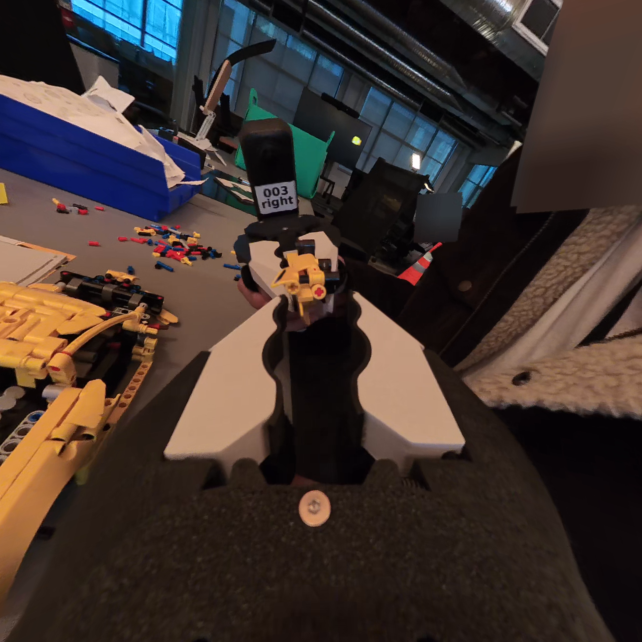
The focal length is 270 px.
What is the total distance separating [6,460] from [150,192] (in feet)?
1.44

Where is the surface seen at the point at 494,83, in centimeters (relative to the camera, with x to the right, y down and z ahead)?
(266.3, -365.6, 414.5)

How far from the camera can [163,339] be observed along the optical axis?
27.0 cm

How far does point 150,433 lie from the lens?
67mm

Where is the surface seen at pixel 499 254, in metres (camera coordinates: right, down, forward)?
(0.180, -0.067, 0.273)

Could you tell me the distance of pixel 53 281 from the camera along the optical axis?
0.893ft

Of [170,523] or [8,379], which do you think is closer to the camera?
[170,523]

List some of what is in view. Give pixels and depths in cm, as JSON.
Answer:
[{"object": "table", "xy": [208, 299], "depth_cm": 35.5}, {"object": "blue bin", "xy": [87, 156], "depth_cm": 39.8}, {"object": "big half-built model", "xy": [52, 340], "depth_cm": 15.0}]

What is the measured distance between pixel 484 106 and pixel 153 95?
570.0cm

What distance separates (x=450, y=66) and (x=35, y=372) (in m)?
6.14

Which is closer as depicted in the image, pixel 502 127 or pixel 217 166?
pixel 217 166

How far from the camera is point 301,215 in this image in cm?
28.2

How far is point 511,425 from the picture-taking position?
20.5 centimetres

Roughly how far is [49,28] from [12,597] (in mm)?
1727

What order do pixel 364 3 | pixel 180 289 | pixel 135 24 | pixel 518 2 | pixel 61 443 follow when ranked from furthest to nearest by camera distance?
pixel 135 24
pixel 364 3
pixel 518 2
pixel 180 289
pixel 61 443

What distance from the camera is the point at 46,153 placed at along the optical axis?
0.39 m

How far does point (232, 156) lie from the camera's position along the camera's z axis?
151.3 cm

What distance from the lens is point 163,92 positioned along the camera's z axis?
485.7 centimetres
